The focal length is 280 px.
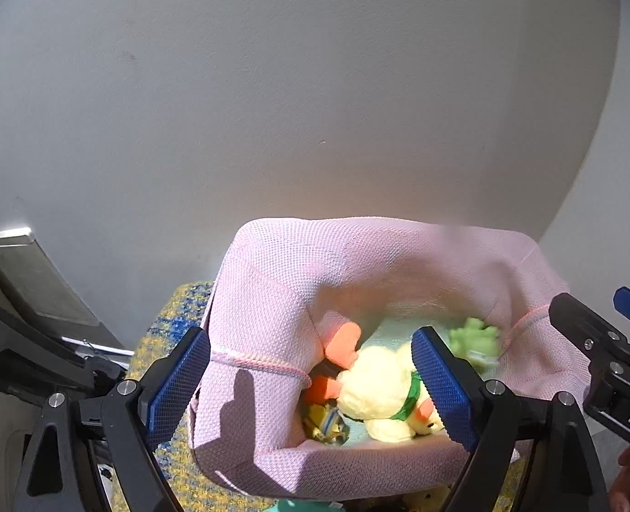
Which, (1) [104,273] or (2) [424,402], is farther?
(1) [104,273]

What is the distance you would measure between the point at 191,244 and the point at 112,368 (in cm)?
58.7

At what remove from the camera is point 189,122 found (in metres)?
0.238

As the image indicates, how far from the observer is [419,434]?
19.6cm

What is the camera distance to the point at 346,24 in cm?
17.9

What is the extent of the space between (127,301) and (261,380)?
47.0 centimetres

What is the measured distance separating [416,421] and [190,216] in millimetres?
329

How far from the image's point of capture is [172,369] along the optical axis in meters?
0.078

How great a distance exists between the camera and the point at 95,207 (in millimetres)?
300

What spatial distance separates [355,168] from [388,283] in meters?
0.128

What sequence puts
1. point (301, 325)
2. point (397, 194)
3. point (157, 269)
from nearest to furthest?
point (301, 325) < point (397, 194) < point (157, 269)

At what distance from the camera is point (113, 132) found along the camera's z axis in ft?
0.755

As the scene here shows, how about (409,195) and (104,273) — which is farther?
(104,273)

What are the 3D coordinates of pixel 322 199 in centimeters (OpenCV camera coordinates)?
(0.9, -6.4, 31.6)

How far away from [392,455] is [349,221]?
17.6cm

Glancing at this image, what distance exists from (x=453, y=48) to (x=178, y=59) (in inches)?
10.05

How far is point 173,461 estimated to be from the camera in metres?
0.200

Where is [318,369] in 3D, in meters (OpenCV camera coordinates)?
(0.004, 0.098, 0.231)

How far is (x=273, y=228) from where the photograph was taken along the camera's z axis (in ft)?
0.733

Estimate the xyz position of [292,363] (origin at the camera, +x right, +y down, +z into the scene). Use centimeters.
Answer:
(-1.4, 6.6, 16.4)

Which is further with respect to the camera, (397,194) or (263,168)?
(397,194)

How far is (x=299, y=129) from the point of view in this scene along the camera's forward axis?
25.4cm

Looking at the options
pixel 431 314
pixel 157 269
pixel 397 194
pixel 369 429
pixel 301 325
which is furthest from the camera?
pixel 157 269
